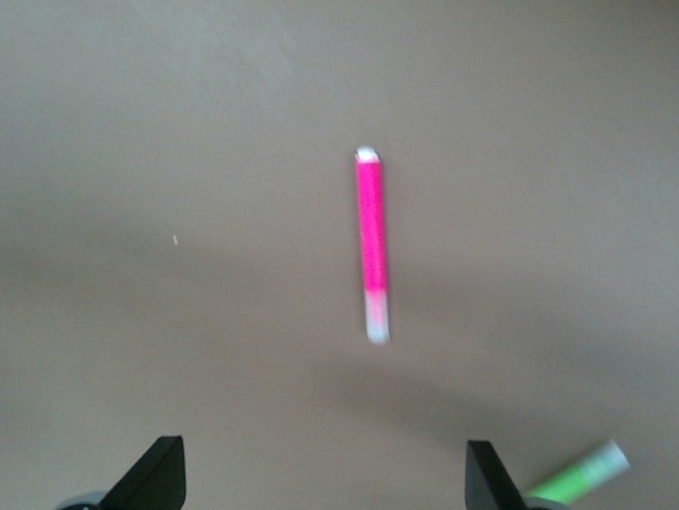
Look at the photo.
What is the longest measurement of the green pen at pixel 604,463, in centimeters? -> close to 6.6cm
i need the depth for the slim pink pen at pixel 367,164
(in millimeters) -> That's 321mm.
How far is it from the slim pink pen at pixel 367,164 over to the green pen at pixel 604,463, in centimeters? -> Around 27.9cm, point to point.
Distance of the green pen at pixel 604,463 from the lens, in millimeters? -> Somewhere near 352mm.
